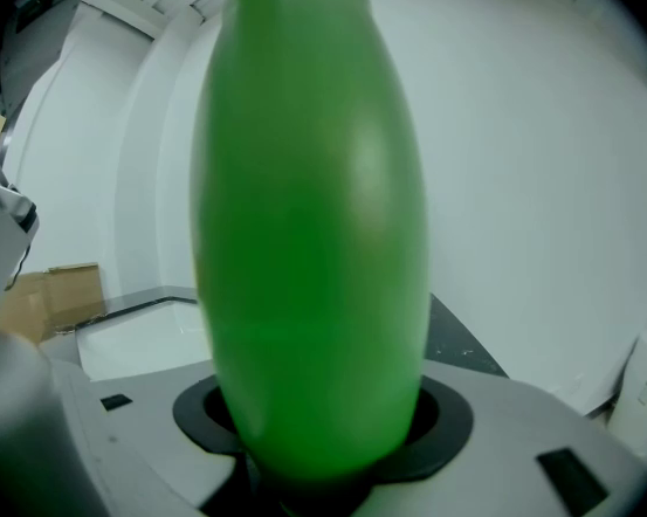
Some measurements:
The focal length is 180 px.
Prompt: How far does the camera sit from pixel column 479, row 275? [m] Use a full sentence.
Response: From the viewpoint of this photo, pixel column 479, row 275 is 0.322 metres away.

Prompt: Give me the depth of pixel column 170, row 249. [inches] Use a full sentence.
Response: From the lens, pixel column 170, row 249 is about 23.5 inches away.

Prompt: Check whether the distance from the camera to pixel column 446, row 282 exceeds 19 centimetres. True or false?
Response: true

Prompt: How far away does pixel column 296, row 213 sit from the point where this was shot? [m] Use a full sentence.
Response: In this image, the depth of pixel column 296, row 213 is roughly 0.036 metres.

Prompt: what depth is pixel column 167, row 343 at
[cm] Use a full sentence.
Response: From where the picture was taken, pixel column 167, row 343 is about 32.0 centimetres away.

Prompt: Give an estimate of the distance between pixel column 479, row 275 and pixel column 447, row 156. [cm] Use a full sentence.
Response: The actual distance between pixel column 479, row 275 and pixel column 447, row 156 is close to 27.9 centimetres.

